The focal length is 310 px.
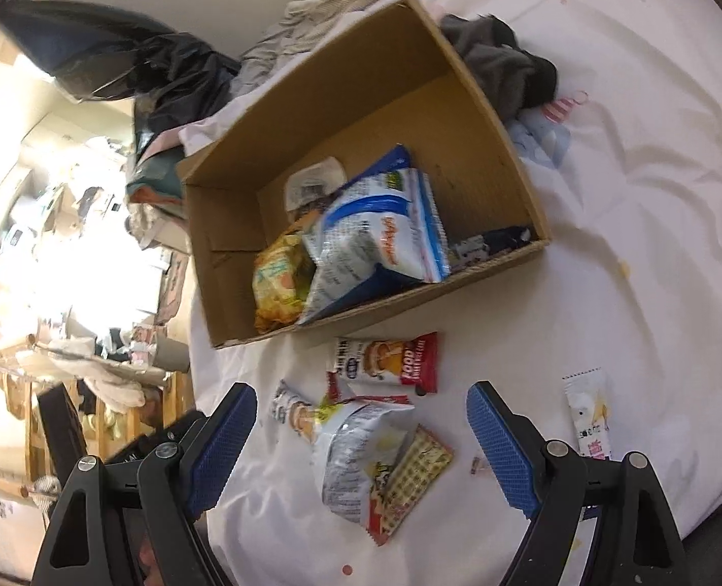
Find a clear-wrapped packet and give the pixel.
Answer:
[315, 179]

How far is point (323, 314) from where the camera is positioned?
0.194 metres

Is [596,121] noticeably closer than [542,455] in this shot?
No

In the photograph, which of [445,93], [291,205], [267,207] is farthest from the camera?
[267,207]

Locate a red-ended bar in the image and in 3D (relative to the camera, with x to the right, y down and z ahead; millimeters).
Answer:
[386,360], at (19, 52, 235)

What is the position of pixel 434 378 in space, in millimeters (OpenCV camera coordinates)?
(52, 61, 214)

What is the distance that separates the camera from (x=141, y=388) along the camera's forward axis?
126.6 centimetres

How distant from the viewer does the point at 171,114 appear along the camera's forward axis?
0.603 meters

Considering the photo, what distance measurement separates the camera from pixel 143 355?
5.987ft

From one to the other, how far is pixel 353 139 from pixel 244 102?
1.737ft

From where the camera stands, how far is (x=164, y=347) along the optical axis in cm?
150.1

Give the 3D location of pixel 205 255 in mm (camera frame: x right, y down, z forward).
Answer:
(-157, -39, 287)

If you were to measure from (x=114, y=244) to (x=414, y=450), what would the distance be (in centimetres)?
309.2

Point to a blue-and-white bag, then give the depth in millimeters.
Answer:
[378,229], 161 millimeters

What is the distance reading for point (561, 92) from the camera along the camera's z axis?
196mm

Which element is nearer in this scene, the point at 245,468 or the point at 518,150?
the point at 518,150

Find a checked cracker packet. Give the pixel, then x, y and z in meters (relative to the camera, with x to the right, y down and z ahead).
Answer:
(409,477), at (0.034, 0.128, 0.189)

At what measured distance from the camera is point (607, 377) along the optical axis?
0.140 m

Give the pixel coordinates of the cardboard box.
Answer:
(481,113)

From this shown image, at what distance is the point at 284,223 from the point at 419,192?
0.627 ft

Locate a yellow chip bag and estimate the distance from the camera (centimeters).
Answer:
[278,283], 24.0 centimeters

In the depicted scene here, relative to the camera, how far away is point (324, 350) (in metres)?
0.293

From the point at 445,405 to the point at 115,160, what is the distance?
3518mm
